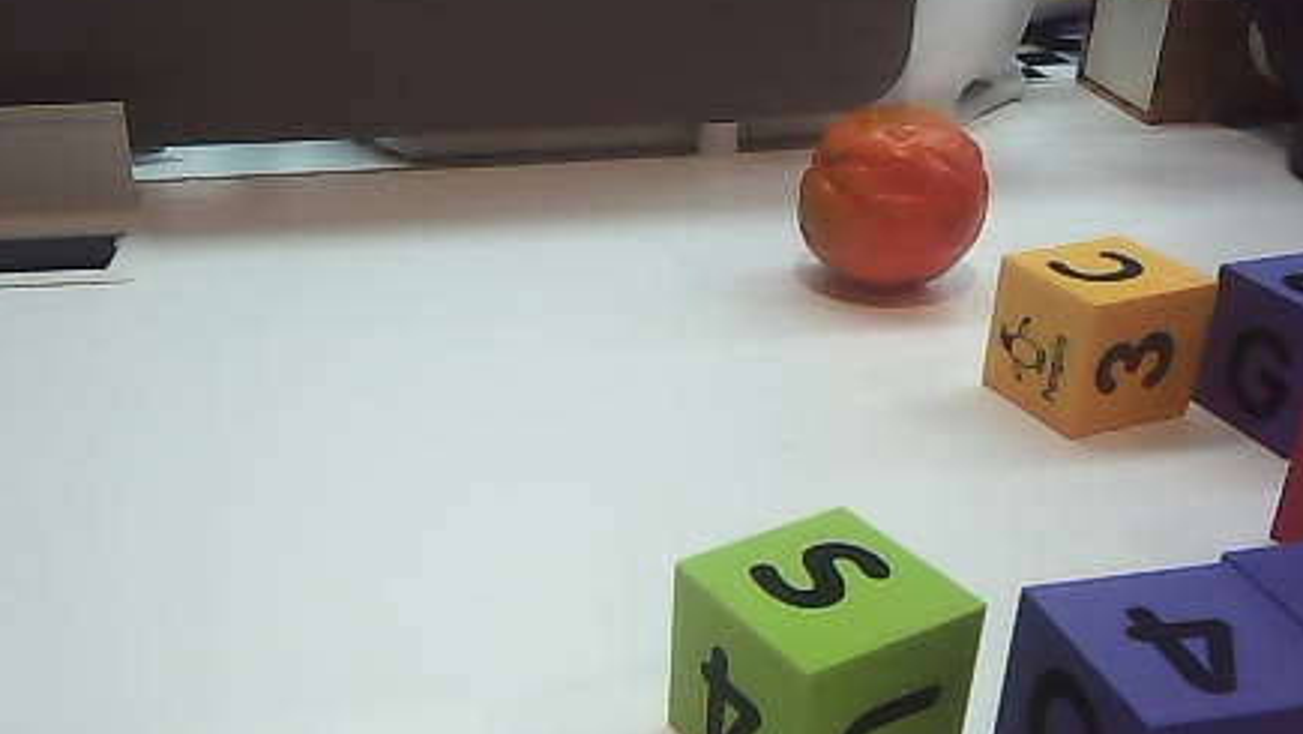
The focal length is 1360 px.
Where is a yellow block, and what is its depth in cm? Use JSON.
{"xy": [1094, 337], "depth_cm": 45.4}
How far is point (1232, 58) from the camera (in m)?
0.78
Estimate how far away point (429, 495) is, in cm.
45.2
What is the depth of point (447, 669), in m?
0.37
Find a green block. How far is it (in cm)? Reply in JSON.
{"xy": [825, 669], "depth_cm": 28.7}
